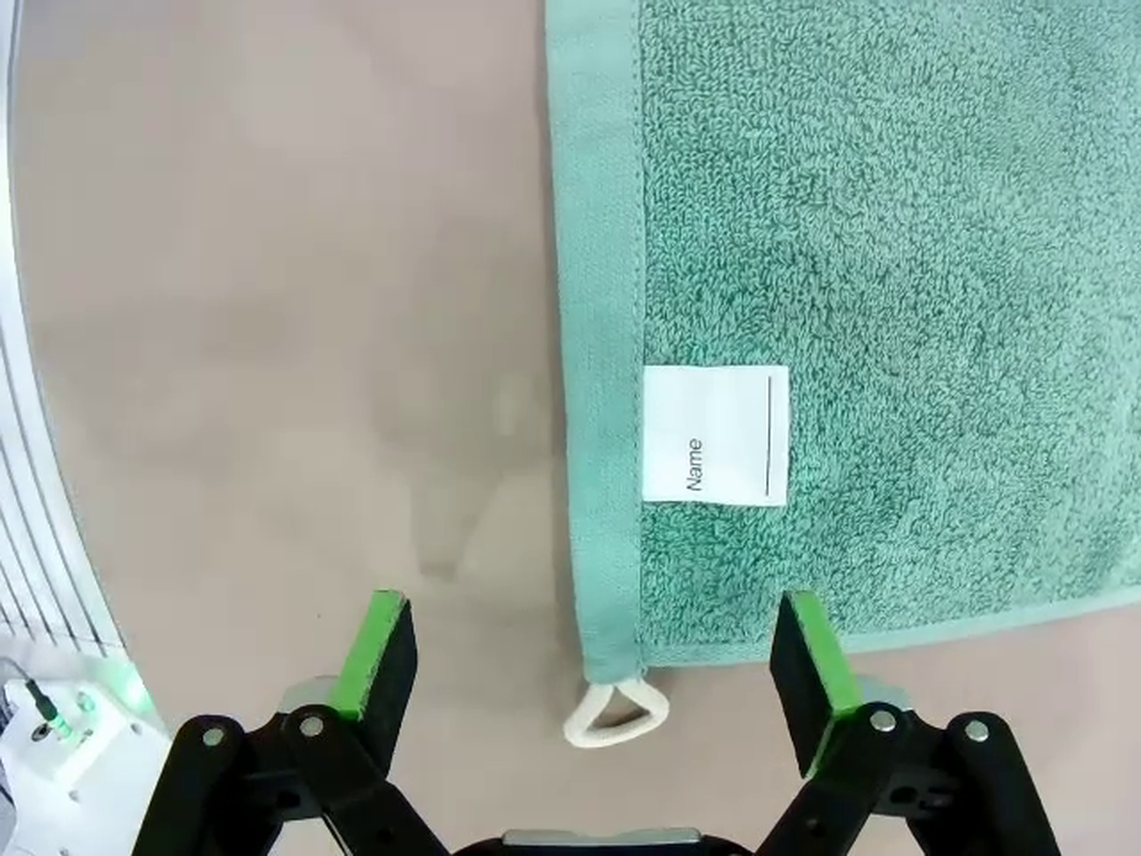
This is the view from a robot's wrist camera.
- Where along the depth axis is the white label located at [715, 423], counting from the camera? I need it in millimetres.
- Roughly 140 mm.
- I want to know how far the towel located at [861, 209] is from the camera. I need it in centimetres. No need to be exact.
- Roughly 12 cm.
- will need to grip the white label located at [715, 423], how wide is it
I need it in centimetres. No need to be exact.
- Roughly 3 cm.
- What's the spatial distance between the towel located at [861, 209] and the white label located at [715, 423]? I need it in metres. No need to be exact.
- Roughly 0.06 m.
